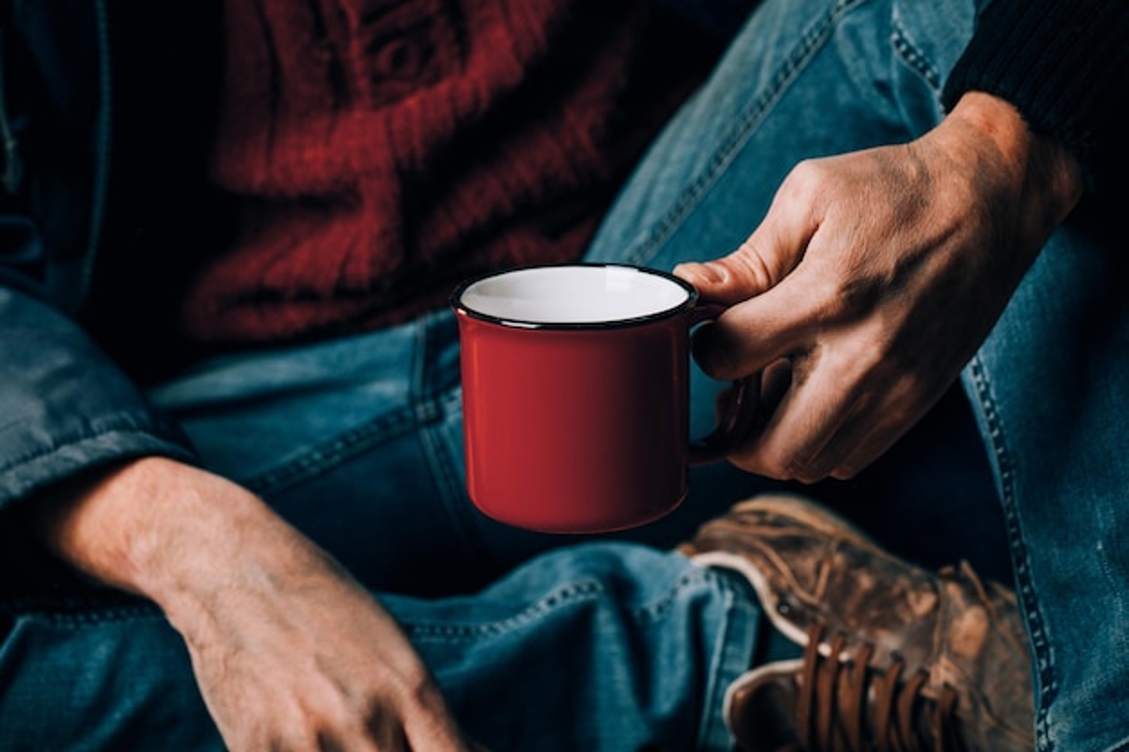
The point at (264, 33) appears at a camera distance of ninety-three centimetres.
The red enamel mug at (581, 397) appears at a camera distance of sixty-four centimetres.
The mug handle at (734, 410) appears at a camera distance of sixty-nine centimetres.
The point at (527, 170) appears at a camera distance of ninety-five centimetres.
